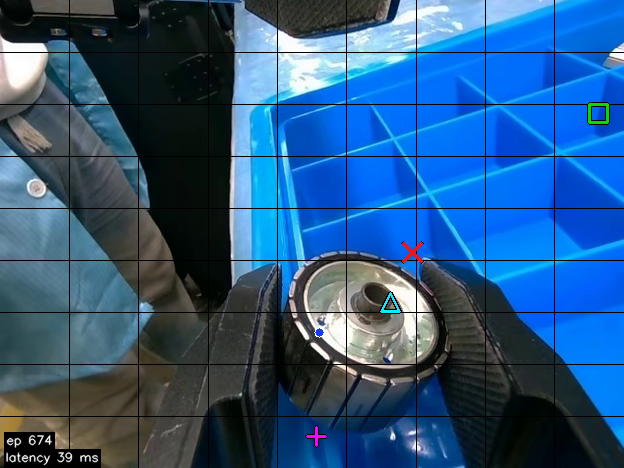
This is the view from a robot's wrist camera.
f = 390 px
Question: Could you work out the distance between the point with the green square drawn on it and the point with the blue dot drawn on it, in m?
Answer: 0.202

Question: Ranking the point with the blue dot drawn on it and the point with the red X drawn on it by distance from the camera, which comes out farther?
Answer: point with the red X drawn on it

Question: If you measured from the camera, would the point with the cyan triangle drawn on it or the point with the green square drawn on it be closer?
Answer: point with the cyan triangle drawn on it

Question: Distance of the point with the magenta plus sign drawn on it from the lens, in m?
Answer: 0.092

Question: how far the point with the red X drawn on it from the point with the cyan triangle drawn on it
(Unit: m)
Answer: 0.095

